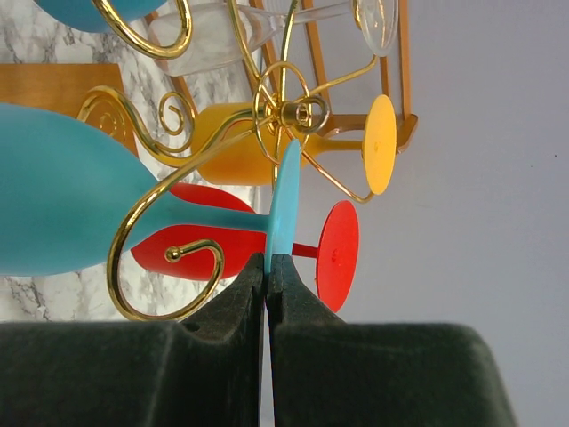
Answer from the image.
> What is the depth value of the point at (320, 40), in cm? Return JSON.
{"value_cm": 56.4}
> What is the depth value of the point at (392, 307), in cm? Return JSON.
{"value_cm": 63.2}
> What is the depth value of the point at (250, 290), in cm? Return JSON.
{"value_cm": 9.9}
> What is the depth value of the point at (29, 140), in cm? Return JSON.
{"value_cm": 13.4}
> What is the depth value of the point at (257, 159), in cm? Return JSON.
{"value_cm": 30.1}
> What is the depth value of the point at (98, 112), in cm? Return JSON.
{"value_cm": 29.6}
